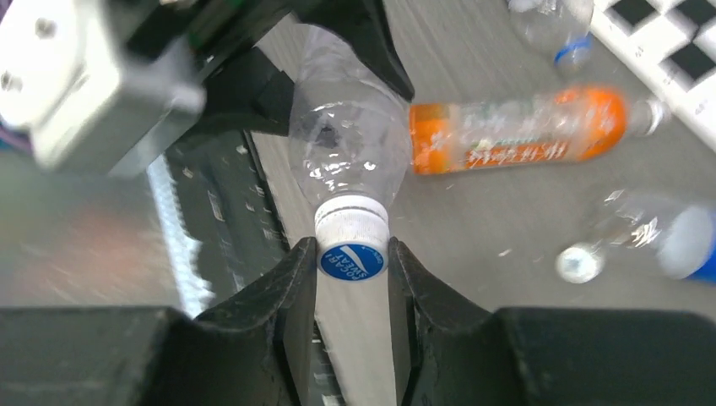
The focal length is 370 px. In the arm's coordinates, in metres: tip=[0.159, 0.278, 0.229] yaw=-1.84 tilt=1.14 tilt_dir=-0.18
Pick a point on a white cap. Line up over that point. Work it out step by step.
White cap: pixel (351, 216)
Where the gripper would land: (352, 245)
Offset right in the image ≈ 0.002 m
Offset up in the image ≈ 0.010 m
Image right, in the arm's axes = (cos(yaw), sin(yaw)) = (cos(-1.84), sin(-1.84)) = (-0.266, -0.964)
Image up, in the arm's axes = (-sin(yaw), cos(yaw)) = (0.964, -0.266)
Move = offset right × image right + offset up × image up = 0.002 × (-0.266, -0.964) + 0.010 × (0.964, -0.266) = (0.009, -0.005) m
Target = tip + move = (0.159, 0.278) + (0.009, -0.005) = (0.168, 0.273) m
Length of the move = √(0.009² + (-0.005)²) = 0.010 m
Lined up already (within 0.02 m)? 0.010 < 0.02, so yes
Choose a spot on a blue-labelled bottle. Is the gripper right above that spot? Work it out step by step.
Blue-labelled bottle: pixel (652, 226)
Where the gripper would land: (352, 245)
Offset right in the image ≈ 0.188 m
Offset up in the image ≈ 0.028 m
Image right, in the arm's axes = (cos(yaw), sin(yaw)) = (cos(-1.84), sin(-1.84)) = (-0.266, -0.964)
Image up, in the arm's axes = (-sin(yaw), cos(yaw)) = (0.964, -0.266)
Move = offset right × image right + offset up × image up = 0.188 × (-0.266, -0.964) + 0.028 × (0.964, -0.266) = (-0.023, -0.189) m
Target = tip + move = (0.159, 0.278) + (-0.023, -0.189) = (0.136, 0.089) m
Length of the move = √((-0.023)² + (-0.189)²) = 0.190 m
Lined up (within 0.02 m)? 0.190 ≥ 0.02, so no
